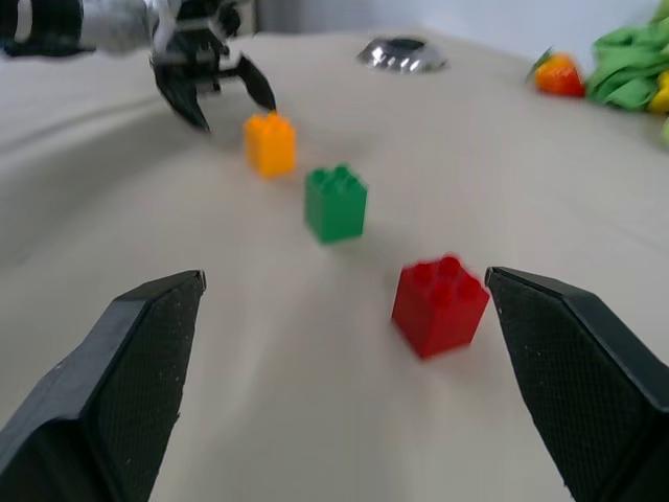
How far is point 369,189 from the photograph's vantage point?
1.100ft

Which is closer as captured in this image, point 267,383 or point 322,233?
point 267,383

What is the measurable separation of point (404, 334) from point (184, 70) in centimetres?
30.7

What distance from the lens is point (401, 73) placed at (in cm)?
61.9

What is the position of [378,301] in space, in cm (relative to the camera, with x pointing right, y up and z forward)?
(2.9, -3.0, 23.7)

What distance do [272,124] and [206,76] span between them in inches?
4.51

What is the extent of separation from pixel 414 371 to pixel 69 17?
14.62 inches

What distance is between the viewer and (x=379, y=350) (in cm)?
21.1

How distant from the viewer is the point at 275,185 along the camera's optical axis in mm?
337

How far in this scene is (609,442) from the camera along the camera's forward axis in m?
0.062

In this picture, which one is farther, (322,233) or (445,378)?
(322,233)

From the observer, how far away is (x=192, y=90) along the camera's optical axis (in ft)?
1.215

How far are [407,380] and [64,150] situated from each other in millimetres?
364

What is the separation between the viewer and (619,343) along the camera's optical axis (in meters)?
0.064

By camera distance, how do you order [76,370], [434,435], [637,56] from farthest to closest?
[637,56] → [434,435] → [76,370]

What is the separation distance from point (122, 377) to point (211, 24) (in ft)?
1.207

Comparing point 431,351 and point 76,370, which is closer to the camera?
point 76,370

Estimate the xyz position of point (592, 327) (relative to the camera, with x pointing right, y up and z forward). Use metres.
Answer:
(0.043, -0.013, 0.067)

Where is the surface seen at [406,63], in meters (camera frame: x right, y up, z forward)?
(0.117, 0.282, 0.618)

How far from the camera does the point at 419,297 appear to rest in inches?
7.55

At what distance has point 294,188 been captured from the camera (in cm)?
33.3

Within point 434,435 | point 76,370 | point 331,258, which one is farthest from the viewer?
point 331,258
